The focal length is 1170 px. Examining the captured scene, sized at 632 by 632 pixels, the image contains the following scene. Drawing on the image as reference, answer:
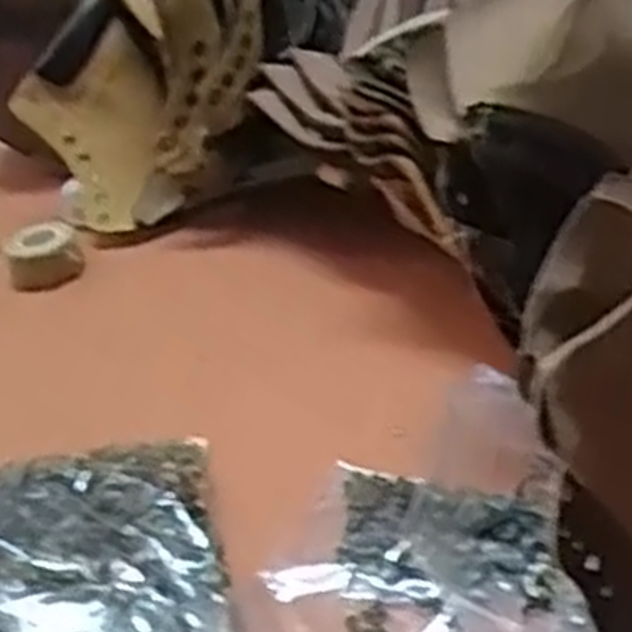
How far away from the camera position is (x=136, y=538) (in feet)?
1.667

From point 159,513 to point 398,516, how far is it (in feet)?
0.345

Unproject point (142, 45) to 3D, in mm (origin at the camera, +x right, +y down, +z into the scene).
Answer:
(-119, -185, 817)

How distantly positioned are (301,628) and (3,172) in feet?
2.019

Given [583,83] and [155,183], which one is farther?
[155,183]

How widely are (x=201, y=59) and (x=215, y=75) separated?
0.014 meters

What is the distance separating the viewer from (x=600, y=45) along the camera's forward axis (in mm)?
507

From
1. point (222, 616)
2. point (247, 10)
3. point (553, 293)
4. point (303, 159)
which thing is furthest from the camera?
point (303, 159)

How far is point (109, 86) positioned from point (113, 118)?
0.022 m

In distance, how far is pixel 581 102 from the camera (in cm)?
49.5

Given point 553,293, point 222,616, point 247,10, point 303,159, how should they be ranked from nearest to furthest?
point 553,293, point 222,616, point 247,10, point 303,159

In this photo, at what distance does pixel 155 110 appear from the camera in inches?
33.16

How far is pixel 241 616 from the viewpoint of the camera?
1.555 ft

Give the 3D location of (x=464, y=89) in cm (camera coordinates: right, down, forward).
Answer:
(6.3, -9.6, 49.7)

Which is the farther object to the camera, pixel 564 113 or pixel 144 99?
pixel 144 99

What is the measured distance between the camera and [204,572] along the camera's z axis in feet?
1.597

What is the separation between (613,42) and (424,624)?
26.2 cm

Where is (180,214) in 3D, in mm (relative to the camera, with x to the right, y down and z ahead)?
(-97, -73, 846)

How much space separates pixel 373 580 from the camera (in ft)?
1.574

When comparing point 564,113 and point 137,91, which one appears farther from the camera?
point 137,91

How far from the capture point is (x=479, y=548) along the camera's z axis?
1.580 ft

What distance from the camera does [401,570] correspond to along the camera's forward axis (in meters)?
0.481

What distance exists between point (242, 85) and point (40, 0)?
241 mm
